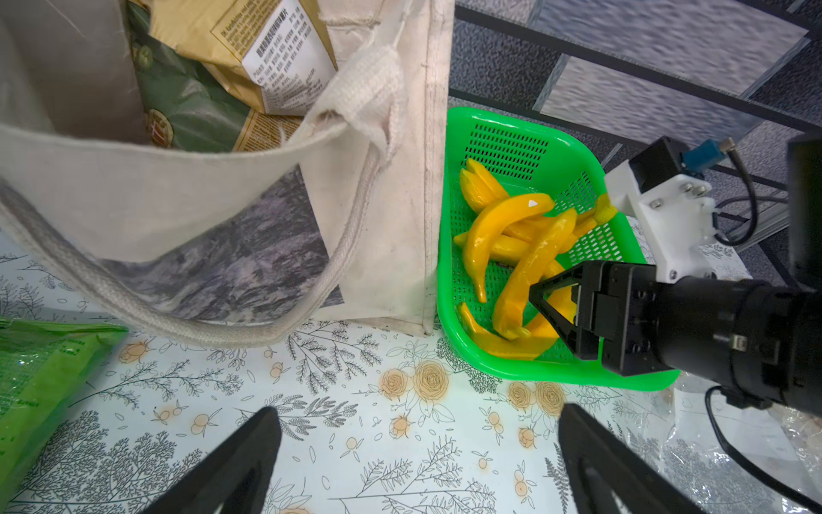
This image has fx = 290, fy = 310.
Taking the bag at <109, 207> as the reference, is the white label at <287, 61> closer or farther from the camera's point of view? Farther
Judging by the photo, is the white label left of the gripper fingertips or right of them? Left
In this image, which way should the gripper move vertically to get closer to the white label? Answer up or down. Up
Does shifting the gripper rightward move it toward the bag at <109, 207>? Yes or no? No
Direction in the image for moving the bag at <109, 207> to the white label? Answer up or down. Up
